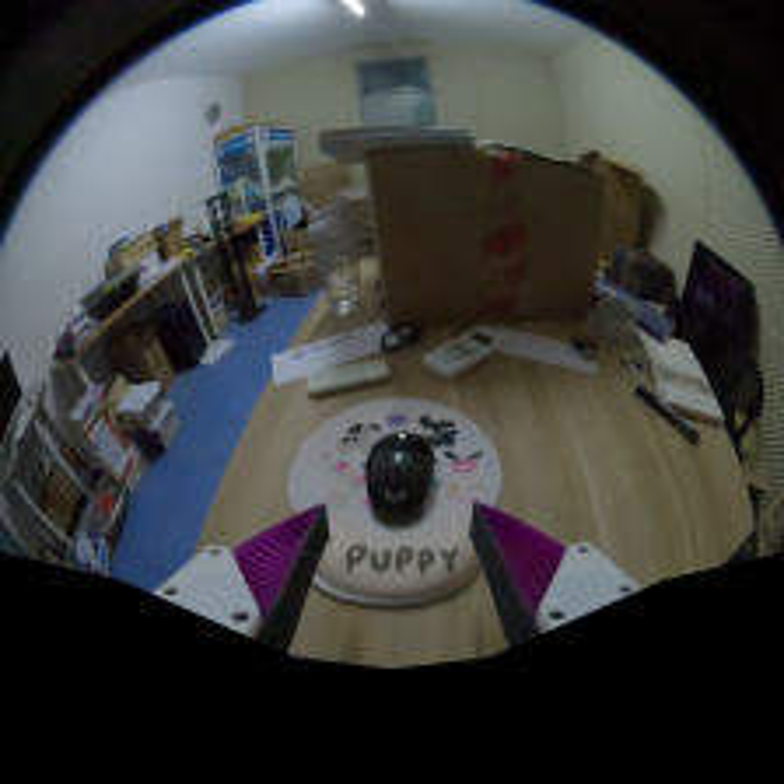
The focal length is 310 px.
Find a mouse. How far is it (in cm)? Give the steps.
Pixel: (397, 470)
Edges: (365, 477), (432, 477)
Size in pixels = 432 - 365 = 67 px
True size ≈ 6.3 cm
Distance from the camera = focal length × true size / size in pixels = 310 × 6.3 / 67 = 29.1 cm
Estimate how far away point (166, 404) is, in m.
1.347
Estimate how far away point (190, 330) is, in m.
1.848
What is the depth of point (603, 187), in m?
0.342
